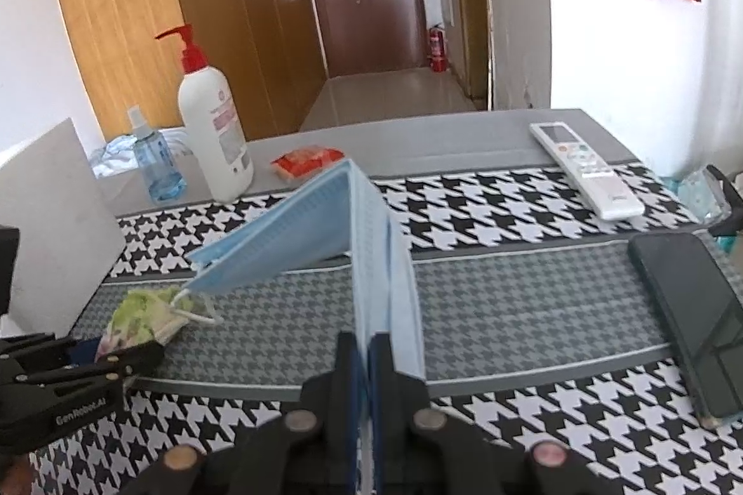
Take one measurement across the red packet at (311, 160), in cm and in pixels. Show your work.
Actual span ≈ 7.4 cm
Opposite edges: (277, 171), (341, 151)
Span in pixels = sqrt((341 - 277)^2 + (171 - 151)^2) = 67 px
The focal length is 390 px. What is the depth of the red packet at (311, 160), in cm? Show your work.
Depth = focal length * actual span / span in pixels = 390 * 7.4 / 67 = 43.1 cm
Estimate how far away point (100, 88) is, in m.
1.298
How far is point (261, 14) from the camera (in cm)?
192.3
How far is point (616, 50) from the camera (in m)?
1.008
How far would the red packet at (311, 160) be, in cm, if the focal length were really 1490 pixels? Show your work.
Depth = focal length * actual span / span in pixels = 1490 * 7.4 / 67 = 164.6 cm
